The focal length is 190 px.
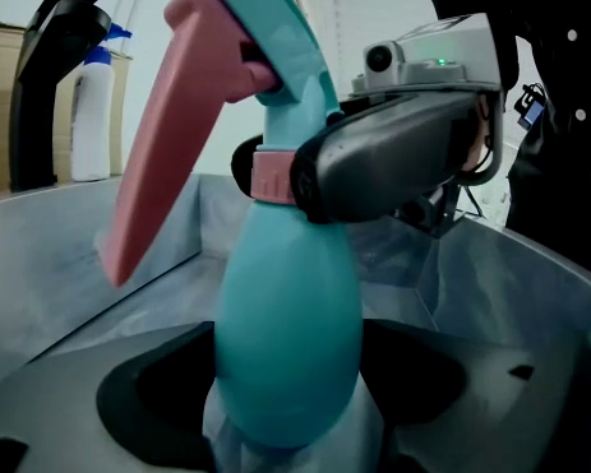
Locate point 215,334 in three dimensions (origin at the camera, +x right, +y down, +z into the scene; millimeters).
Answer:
(-31, 39, 68)

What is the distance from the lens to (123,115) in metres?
0.210

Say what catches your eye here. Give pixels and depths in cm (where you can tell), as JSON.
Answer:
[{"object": "pink trigger", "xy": [155, 157]}, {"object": "pink collar", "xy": [272, 174], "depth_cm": 5.5}]

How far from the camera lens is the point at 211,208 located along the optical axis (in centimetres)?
27.1

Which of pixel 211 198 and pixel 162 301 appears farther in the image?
pixel 211 198

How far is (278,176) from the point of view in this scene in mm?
55

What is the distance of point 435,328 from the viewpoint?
18.3 centimetres

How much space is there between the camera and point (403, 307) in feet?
0.720

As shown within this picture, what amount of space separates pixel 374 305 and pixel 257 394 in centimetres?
19.8

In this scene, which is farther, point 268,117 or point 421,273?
point 421,273

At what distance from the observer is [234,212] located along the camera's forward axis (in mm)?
267

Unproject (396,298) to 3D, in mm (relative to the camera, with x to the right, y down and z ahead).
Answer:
(134, 84, 237)

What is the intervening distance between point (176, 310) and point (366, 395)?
194 millimetres

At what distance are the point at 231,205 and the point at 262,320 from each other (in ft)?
0.771

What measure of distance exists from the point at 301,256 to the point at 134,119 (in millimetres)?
388

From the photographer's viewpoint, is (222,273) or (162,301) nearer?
(162,301)

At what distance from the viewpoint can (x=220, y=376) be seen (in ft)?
0.224

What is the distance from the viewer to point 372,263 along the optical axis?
262mm
